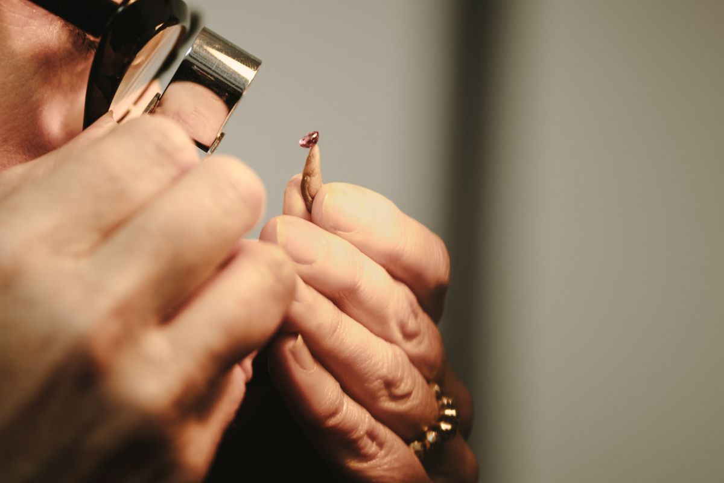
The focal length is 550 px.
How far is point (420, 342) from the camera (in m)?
0.15
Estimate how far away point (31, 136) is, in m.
0.14
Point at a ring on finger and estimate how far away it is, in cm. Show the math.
Pixel: (438, 427)
Endpoints: (421, 460), (450, 398)
Size in pixels = √((450 − 421)² + (460 − 398)²) = 68 px
Actual size ≈ 1.9 cm
Depth = focal length × actual size ÷ size in pixels = 550 × 1.9 ÷ 68 = 15.4 cm
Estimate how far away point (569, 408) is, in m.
0.20
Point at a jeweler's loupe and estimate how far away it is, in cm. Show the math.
Pixel: (207, 87)
Endpoints: (185, 130), (230, 43)
Size in pixels = √((230 − 185)² + (130 − 43)²) = 98 px
Actual size ≈ 2.1 cm
Depth = focal length × actual size ÷ size in pixels = 550 × 2.1 ÷ 98 = 11.8 cm
